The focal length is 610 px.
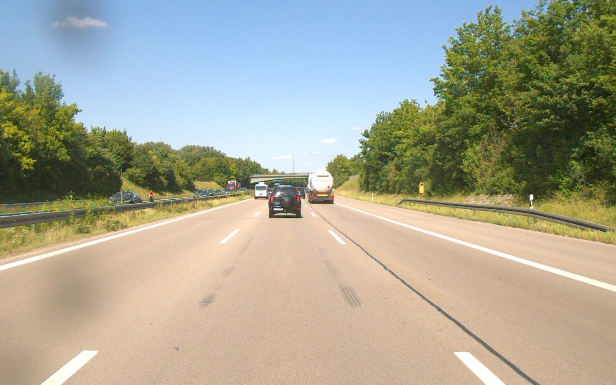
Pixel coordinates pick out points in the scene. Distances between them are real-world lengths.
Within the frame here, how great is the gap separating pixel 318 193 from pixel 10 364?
192ft

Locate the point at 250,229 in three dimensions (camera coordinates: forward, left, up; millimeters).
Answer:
(23378, 2186, -1355)

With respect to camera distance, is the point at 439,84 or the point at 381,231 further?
the point at 439,84

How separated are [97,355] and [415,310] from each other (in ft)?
13.3

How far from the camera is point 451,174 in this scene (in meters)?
51.5

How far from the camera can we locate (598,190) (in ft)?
93.9

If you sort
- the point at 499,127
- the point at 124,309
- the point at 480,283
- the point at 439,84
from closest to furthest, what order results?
the point at 124,309 < the point at 480,283 < the point at 499,127 < the point at 439,84

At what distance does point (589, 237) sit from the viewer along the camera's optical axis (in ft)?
65.3

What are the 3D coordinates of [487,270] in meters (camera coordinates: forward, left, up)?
(11.78, -3.44, -1.43)

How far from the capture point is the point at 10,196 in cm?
6599

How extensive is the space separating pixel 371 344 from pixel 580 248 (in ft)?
39.7

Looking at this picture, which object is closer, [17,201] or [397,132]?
[17,201]

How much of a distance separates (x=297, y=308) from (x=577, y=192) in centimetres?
2599

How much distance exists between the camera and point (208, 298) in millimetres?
8643

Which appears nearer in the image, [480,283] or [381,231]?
[480,283]

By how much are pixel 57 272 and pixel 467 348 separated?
8185 mm

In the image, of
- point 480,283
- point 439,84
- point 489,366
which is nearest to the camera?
point 489,366

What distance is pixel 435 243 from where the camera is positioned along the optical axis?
17901 millimetres

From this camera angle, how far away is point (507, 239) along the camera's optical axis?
19.0 meters

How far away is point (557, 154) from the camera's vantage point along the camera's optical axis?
105ft

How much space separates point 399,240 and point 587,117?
1661 cm

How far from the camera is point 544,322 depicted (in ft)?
23.8

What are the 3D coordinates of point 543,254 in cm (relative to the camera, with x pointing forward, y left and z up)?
(1478, -564, -141)
